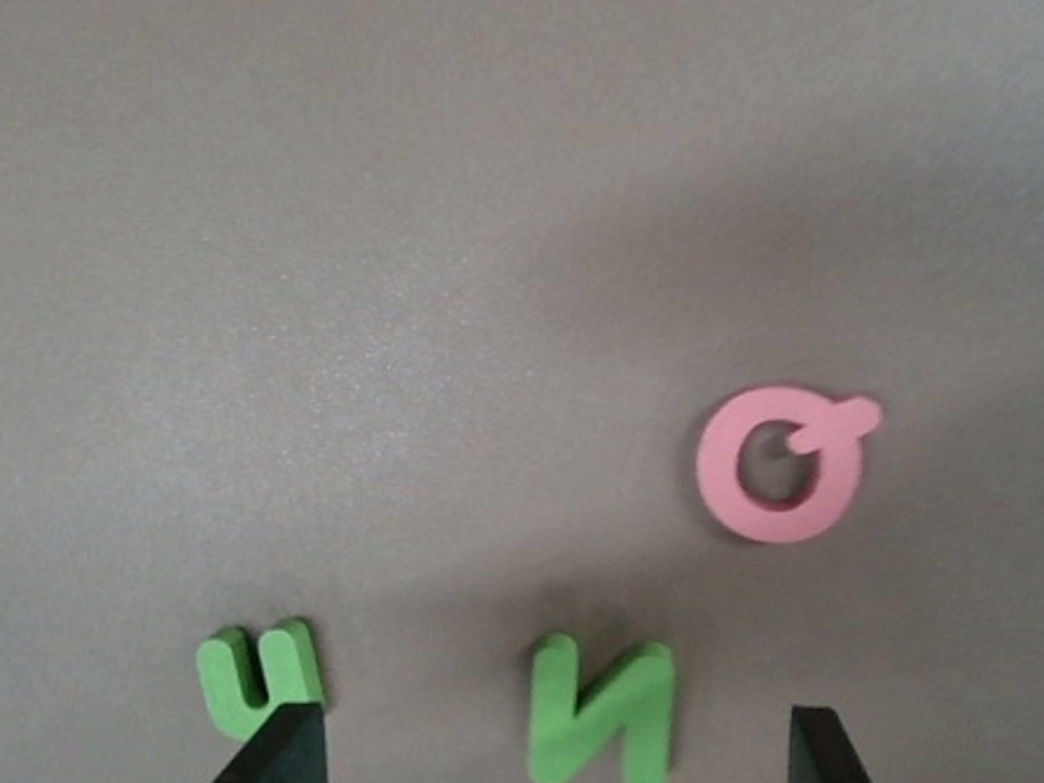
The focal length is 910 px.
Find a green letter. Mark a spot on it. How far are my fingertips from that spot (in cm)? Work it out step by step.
Where the fingertips would meet: at (555, 766), depth ≈ 16.4 cm
Green letter: at (629, 700), depth ≈ 19.4 cm
Forward = object depth - fingertip depth = 19.4 - 16.4 = 3.0 cm
Right of the fingertips ≈ 1.4 cm
Down from the fingertips ≈ -0.3 cm
Distance = √(forward² + right² + down²) = √(3.0² + 1.4² + (-0.3)²) = 3.3 cm
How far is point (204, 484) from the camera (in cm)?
20.0
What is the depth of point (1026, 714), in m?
0.196
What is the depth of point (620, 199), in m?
0.188
